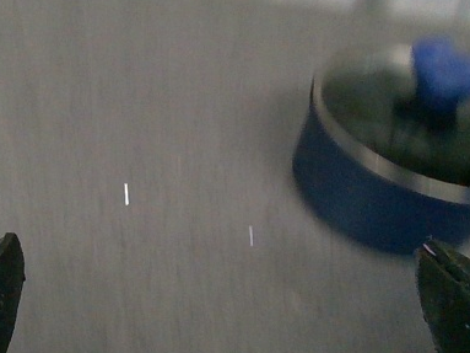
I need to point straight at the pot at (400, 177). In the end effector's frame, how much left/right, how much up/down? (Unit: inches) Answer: 5.6 right and 4.1 down
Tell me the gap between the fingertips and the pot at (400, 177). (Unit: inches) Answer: 10.1
